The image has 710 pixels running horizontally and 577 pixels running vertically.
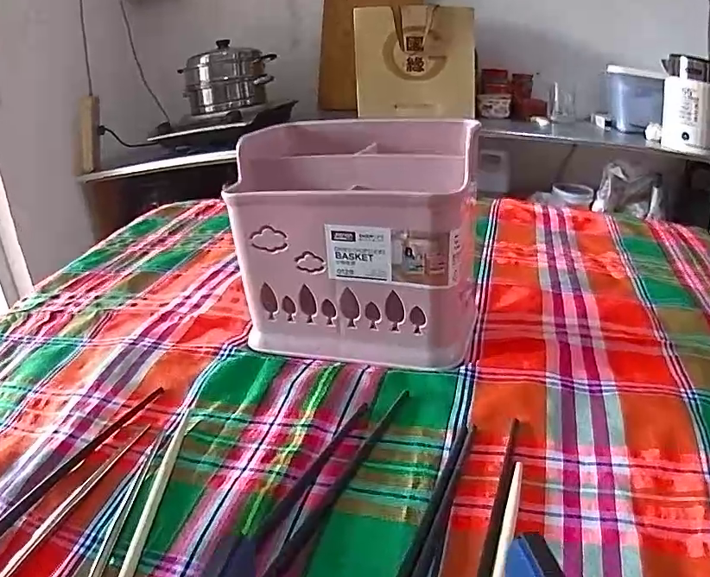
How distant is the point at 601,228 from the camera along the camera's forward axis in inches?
21.93

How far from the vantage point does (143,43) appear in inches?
64.55

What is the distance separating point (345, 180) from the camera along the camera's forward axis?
0.341 metres

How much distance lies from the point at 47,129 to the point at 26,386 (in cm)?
128.1

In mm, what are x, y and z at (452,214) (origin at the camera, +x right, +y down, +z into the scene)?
(52, -41, 286)

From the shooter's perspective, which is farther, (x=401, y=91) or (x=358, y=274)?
(x=401, y=91)

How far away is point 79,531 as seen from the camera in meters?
0.217

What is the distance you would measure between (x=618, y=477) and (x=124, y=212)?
169.9 cm

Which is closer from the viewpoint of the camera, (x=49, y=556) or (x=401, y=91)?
(x=49, y=556)

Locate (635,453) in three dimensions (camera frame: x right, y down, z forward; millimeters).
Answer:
(143, 78, 234)

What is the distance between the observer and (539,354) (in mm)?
320

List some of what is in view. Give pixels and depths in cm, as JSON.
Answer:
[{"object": "pink basket", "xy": [358, 254], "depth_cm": 30.8}, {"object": "plaid cloth", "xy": [684, 488], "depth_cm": 20.8}]

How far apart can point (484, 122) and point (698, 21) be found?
2.763 feet

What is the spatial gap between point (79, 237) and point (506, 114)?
1.299 metres

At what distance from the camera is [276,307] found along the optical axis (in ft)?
1.141

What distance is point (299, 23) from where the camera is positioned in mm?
1616

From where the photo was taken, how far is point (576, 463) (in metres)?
0.235
